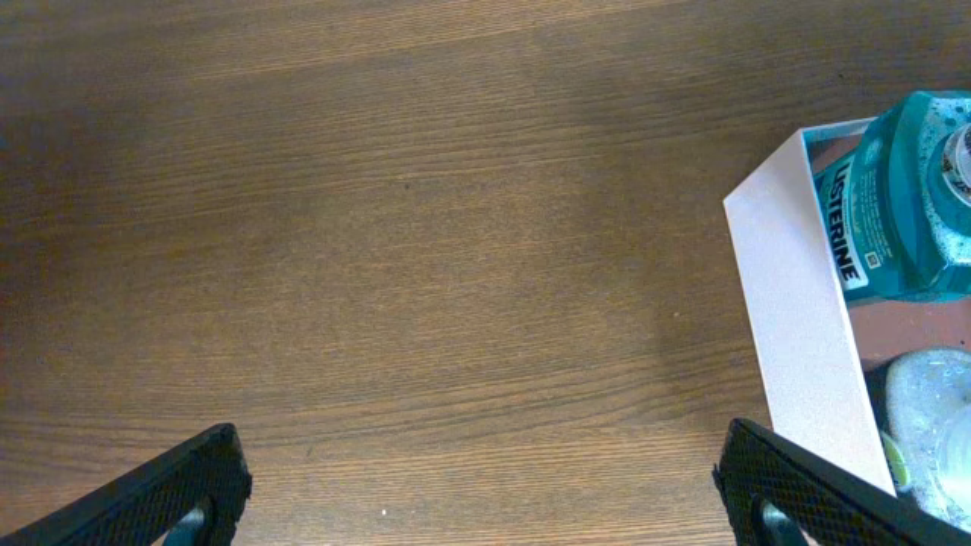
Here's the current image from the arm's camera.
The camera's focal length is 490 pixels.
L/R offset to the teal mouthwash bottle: Right by 149 millimeters.
